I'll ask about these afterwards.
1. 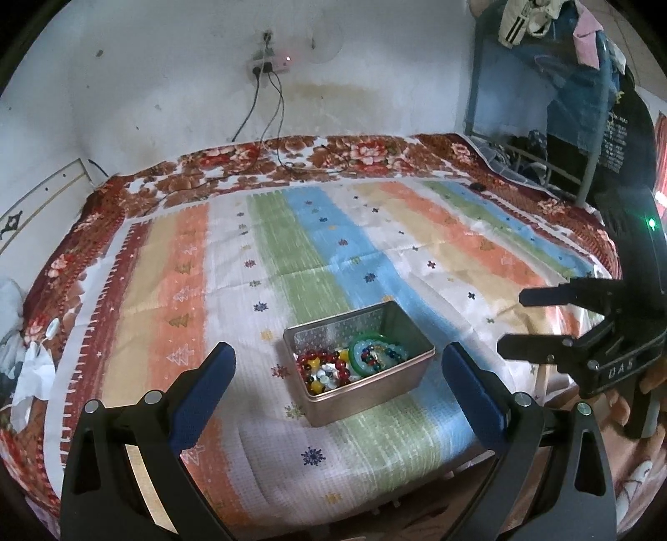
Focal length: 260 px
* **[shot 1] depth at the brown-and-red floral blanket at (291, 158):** 96.5 cm
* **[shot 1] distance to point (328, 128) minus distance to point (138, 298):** 72.0 cm
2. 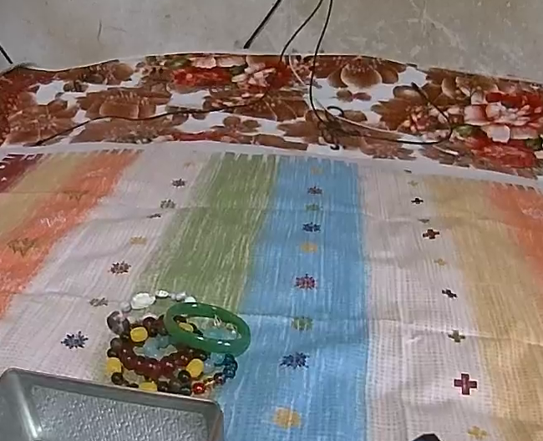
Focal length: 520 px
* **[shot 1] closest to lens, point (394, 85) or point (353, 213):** point (353, 213)
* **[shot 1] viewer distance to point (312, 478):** 19.0 cm
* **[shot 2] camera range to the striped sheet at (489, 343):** 42.0 cm
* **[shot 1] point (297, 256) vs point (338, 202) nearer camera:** point (297, 256)
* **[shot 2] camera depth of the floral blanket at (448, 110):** 98.0 cm
